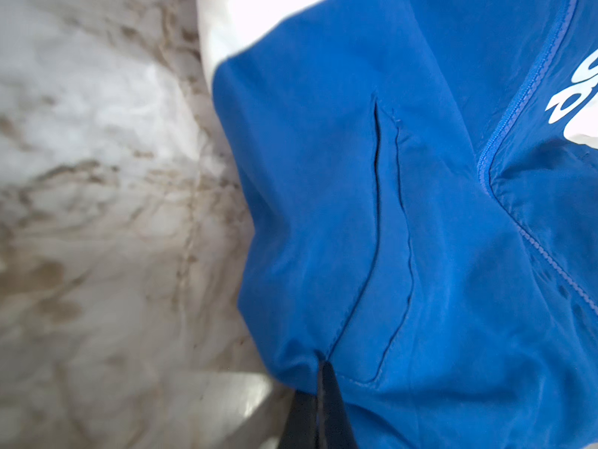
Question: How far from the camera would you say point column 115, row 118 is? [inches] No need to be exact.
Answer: 3 inches

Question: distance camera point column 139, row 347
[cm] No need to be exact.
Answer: 7 centimetres

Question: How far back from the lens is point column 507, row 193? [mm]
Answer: 168 millimetres

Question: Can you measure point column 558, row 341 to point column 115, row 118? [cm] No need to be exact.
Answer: 21 centimetres

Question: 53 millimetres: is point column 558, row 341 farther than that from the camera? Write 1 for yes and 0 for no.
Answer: 1

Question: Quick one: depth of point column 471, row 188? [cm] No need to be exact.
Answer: 13 centimetres

